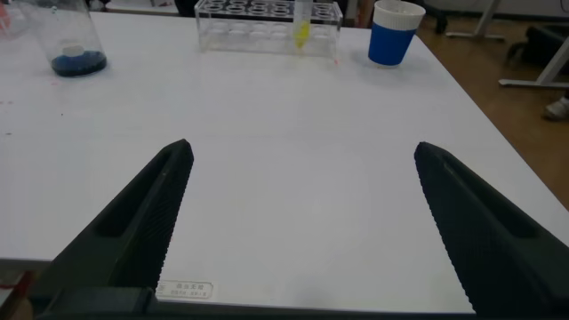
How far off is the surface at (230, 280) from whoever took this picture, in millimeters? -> 215 mm.
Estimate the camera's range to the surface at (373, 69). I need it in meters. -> 0.487 m.
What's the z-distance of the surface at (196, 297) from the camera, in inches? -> 8.0 in.
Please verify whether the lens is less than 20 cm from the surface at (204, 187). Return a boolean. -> False
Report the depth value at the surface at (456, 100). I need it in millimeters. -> 426 mm.
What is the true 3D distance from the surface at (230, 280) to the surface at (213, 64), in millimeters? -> 365 mm.
